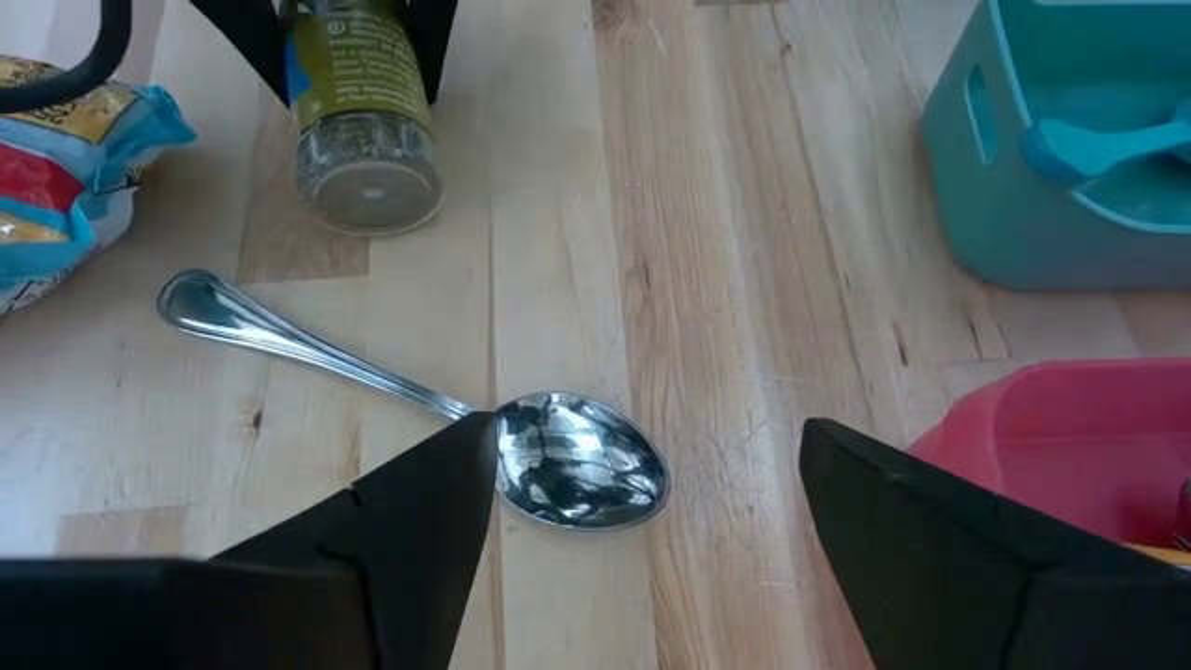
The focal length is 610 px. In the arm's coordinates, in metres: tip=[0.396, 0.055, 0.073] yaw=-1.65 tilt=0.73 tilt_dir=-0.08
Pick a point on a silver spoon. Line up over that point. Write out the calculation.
Silver spoon: pixel (574, 462)
Spot straight below the gripper: (632, 487)
Offset right in the image ≈ -0.017 m
Offset up in the image ≈ 0.008 m
Image right, in the arm's axes = (cos(yaw), sin(yaw)) = (cos(-1.65), sin(-1.65)) = (-0.079, -0.997)
Image up, in the arm's axes = (-sin(yaw), cos(yaw)) = (0.997, -0.079)
Move = offset right × image right + offset up × image up = -0.017 × (-0.079, -0.997) + 0.008 × (0.997, -0.079) = (0.009, 0.016) m
Goal = tip + move = (0.396, 0.055) + (0.009, 0.016) = (0.405, 0.071) m
Length of the move = √(0.009² + 0.016²) = 0.018 m
Lined up already (within 0.02 m)? 0.018 < 0.02, so yes
